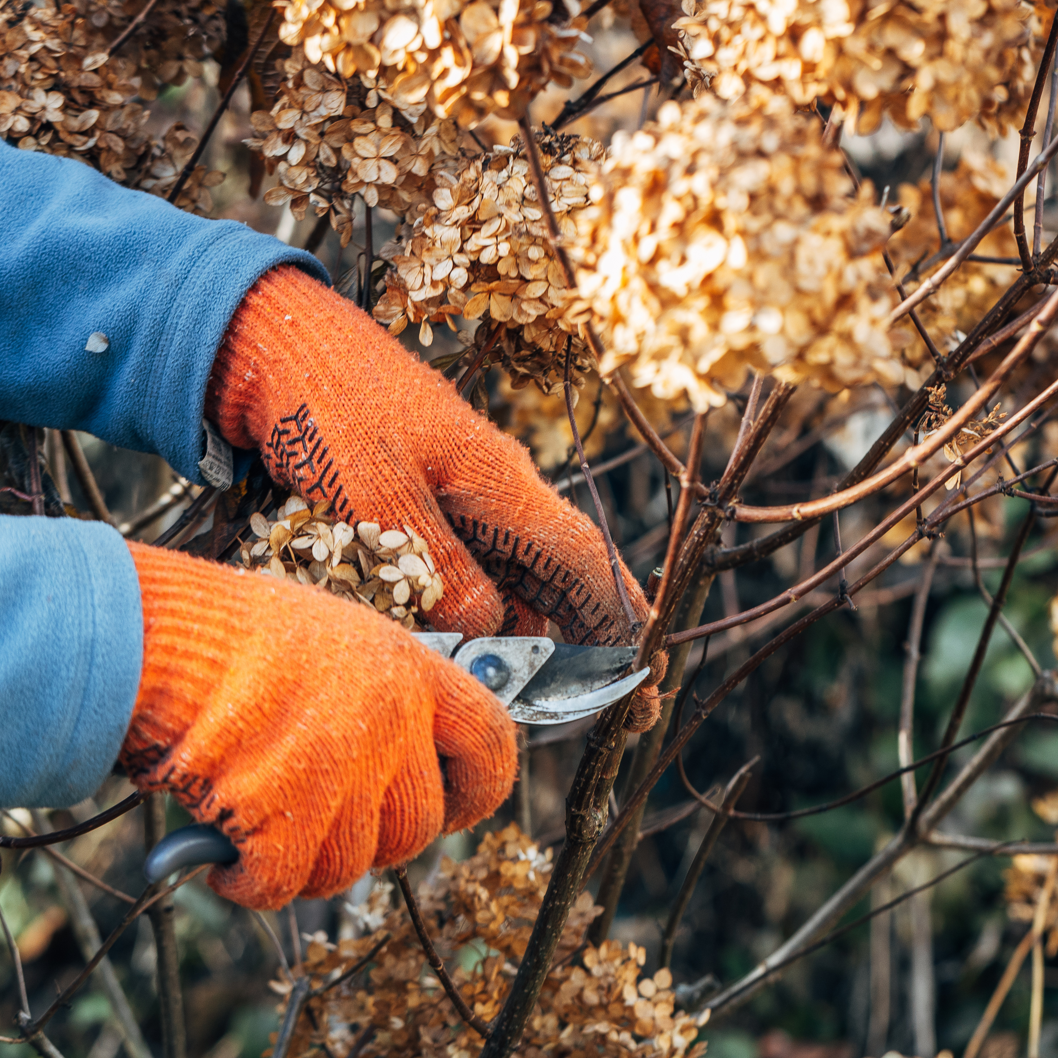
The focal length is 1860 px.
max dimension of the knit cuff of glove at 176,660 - 7 cm
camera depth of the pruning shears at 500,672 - 66 cm
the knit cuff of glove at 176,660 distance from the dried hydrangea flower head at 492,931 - 24 cm
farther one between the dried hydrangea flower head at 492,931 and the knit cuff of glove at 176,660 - the dried hydrangea flower head
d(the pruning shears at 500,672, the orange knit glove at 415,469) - 9 cm
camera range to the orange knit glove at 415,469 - 70 cm
